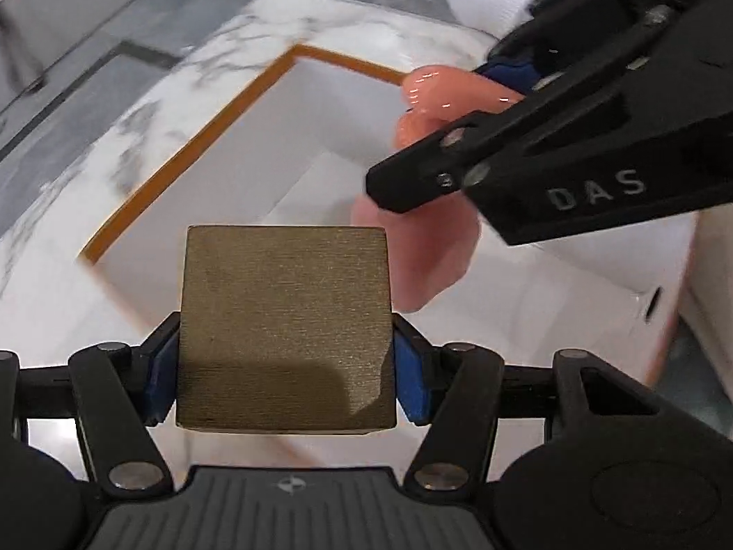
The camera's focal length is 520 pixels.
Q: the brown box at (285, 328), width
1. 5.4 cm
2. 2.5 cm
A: 1.
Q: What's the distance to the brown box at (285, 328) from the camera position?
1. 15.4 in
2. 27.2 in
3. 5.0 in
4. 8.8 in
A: 3.
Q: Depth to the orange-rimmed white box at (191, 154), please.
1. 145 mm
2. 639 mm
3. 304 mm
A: 3.
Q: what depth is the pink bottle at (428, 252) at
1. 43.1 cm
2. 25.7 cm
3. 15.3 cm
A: 3.
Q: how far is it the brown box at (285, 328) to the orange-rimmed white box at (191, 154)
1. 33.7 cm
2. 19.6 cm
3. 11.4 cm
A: 2.
